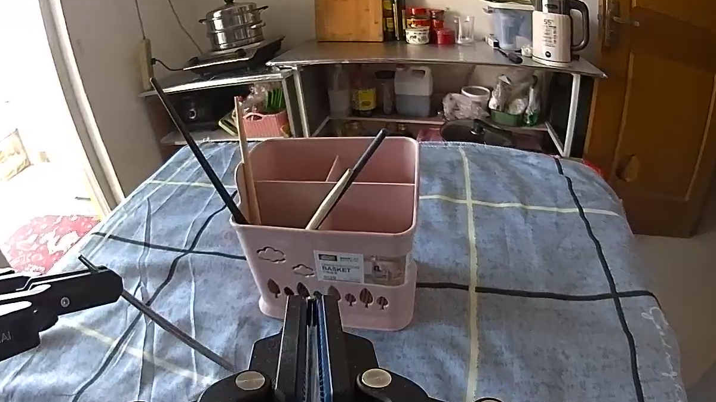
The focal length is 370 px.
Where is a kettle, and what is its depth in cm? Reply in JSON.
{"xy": [553, 47], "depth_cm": 88.4}
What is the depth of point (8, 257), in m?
1.77
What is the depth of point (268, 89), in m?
1.40
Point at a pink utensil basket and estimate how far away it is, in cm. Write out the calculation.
Location: (364, 241)
Opposite edges: (234, 229), (413, 234)
Size in pixels = √((413 - 234)² + (234 - 229)²) = 179 px
Real size ≈ 13.8 cm
Distance from the camera = focal length × real size / size in pixels = 370 × 13.8 / 179 = 28.5 cm
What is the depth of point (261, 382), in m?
0.08
